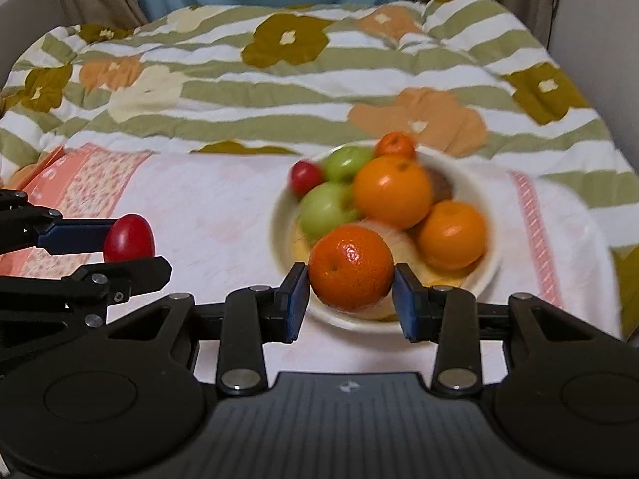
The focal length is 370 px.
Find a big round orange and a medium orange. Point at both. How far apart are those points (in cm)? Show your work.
Big round orange: at (393, 189), depth ≈ 27.0 cm
Medium orange: at (453, 234), depth ≈ 27.4 cm
Gap in the image plane ≈ 5.9 cm
Depth gap = 27.4 − 27.0 = 0.4 cm
Total distance = √(gap in the image plane² + depth gap²) = √(5.9² + 0.4²) = 5.9 cm
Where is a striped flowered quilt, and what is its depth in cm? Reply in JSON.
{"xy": [236, 79], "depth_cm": 86.1}
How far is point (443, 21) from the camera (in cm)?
104.9
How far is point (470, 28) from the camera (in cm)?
97.6
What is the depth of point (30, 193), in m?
0.362
